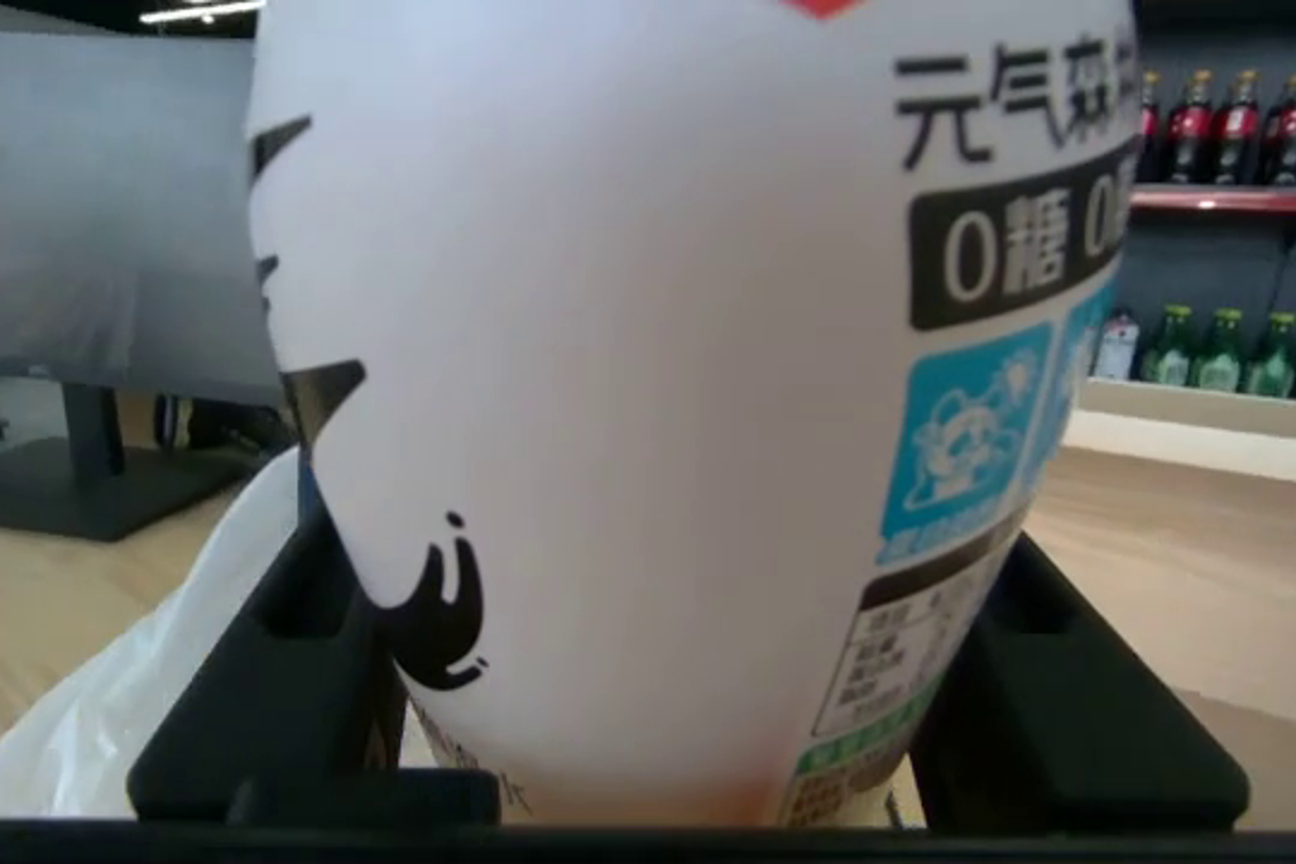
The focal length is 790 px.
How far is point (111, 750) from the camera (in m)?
0.300
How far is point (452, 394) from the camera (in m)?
0.057
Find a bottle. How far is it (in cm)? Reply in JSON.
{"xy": [610, 382], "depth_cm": 5.3}
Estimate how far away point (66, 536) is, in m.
0.600
